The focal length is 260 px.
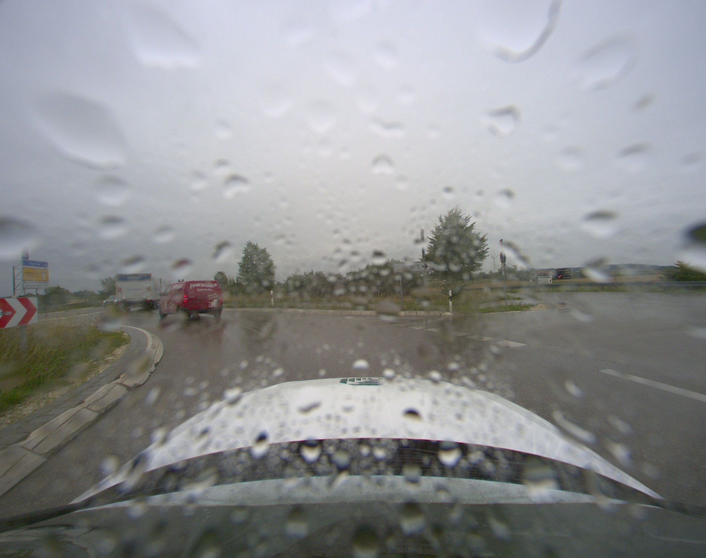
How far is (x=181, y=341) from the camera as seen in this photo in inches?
291

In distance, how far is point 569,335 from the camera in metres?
6.40

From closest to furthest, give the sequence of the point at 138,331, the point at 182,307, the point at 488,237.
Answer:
the point at 138,331
the point at 182,307
the point at 488,237

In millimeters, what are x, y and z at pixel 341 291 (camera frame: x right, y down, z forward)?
(-1514, 1331, 24724)

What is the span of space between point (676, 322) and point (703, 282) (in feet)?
52.0

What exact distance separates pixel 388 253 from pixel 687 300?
51.0ft

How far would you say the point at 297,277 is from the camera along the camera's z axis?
29.8 metres

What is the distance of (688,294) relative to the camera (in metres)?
16.2

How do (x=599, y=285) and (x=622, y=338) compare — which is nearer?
(x=622, y=338)

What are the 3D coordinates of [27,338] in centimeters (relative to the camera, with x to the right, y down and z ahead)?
(-699, 127, 560)

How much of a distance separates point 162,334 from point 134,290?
2100 centimetres

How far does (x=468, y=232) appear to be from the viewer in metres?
18.4

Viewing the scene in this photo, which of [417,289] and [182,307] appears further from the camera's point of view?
[417,289]

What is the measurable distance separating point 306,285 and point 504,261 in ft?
59.9

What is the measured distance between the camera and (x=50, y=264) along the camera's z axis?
21.5 metres

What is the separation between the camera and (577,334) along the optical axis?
6.42m

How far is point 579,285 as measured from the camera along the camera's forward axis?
962 inches

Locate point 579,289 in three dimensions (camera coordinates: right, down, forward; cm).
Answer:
(2053, 111, 2450)

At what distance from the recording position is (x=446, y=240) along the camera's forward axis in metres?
17.3

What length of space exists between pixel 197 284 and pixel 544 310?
52.6ft

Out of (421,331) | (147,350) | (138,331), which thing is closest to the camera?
(147,350)

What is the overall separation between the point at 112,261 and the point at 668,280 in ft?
149
